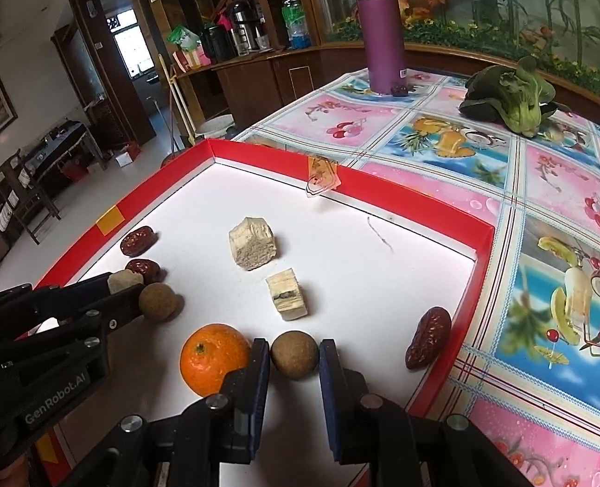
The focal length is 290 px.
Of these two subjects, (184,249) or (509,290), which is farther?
(184,249)

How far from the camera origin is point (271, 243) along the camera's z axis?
0.522ft

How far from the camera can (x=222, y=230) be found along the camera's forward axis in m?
0.20

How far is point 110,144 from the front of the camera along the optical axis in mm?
3127

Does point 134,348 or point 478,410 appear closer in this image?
point 478,410

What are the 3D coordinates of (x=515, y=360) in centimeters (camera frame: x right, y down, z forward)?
(10.8, 5.4, 10.2)

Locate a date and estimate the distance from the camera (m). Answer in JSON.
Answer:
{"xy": [428, 338], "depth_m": 0.108}

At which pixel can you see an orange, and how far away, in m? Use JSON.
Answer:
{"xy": [213, 360], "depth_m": 0.098}

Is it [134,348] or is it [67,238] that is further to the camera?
[67,238]

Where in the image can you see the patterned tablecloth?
[551,182]

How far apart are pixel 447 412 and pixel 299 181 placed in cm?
17.8

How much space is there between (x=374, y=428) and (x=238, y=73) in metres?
1.58

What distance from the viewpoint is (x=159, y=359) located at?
0.13 m

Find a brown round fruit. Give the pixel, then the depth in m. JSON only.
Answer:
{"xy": [295, 355], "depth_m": 0.107}

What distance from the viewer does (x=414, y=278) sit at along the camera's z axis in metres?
0.14

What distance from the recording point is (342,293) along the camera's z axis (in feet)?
0.48

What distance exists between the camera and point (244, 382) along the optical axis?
83mm

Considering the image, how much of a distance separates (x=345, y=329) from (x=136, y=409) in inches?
4.62

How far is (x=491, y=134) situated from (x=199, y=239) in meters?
0.32

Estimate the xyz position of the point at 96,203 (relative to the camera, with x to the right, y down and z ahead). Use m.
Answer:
(-1.854, -0.418, 2.125)

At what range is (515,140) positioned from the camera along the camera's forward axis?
0.792 ft
